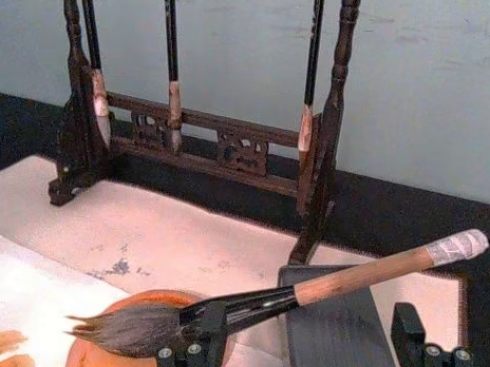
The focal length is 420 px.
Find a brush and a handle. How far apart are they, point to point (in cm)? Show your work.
Brush: pixel (137, 330), depth ≈ 24.5 cm
Handle: pixel (468, 244), depth ≈ 23.3 cm
Gap in the image plane ≈ 19.8 cm
Depth gap = 24.5 - 23.3 = 1.2 cm
Distance = √(gap in the image plane² + depth gap²) = √(19.8² + 1.2²) = 19.8 cm
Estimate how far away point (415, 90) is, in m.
0.453
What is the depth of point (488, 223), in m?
0.440
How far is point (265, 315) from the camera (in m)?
0.238
